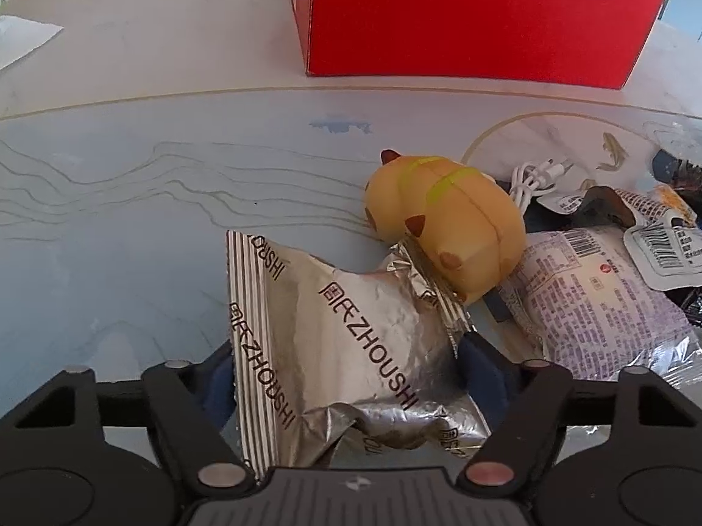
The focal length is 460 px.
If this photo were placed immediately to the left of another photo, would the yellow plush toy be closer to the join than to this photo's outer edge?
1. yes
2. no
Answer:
1. yes
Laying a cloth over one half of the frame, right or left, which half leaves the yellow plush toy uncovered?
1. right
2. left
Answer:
2. left
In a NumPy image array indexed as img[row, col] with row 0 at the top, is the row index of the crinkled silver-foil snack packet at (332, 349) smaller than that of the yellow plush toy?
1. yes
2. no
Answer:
2. no
